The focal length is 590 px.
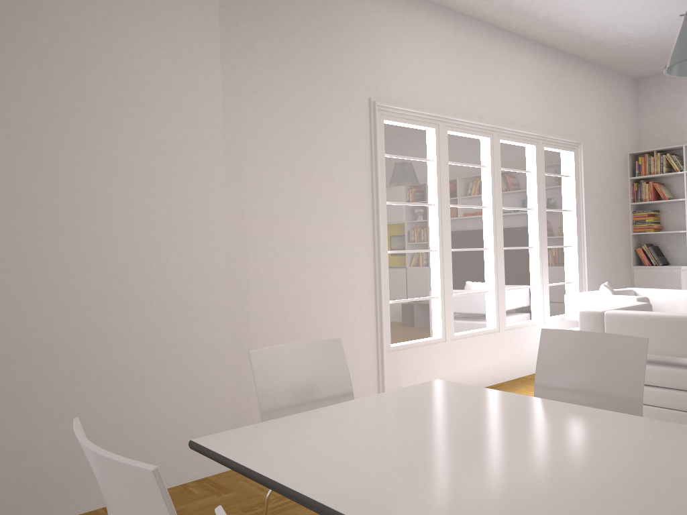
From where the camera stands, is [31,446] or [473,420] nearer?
[473,420]

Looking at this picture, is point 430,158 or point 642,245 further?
point 642,245

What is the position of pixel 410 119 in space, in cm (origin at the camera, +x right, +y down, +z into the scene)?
(57, -107, 503)

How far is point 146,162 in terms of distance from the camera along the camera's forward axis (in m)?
3.34

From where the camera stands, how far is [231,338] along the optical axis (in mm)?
3862

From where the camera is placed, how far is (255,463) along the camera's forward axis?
1659 mm

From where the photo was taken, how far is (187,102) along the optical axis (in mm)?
3514

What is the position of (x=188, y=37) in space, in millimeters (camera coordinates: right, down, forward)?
(-922, -1234, 3531)

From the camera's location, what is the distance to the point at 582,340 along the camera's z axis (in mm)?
2612

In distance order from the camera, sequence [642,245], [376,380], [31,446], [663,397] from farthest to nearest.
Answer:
1. [642,245]
2. [376,380]
3. [663,397]
4. [31,446]

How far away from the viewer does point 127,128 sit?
10.7ft

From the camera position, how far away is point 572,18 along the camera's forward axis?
575 cm

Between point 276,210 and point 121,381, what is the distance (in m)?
1.52

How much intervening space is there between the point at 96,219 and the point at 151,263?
1.26 feet

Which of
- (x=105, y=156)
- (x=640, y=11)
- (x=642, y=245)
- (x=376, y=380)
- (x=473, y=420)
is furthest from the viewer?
(x=642, y=245)

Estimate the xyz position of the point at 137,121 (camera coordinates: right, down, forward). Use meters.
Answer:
(-1.15, -0.69, 3.32)

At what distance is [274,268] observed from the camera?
4.09 metres

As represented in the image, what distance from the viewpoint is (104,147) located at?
3195 mm

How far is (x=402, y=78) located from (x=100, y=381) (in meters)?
3.32

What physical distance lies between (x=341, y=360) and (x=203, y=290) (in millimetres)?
1268

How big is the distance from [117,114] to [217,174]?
666 millimetres

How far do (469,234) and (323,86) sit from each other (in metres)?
2.08

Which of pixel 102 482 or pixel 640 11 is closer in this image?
pixel 102 482
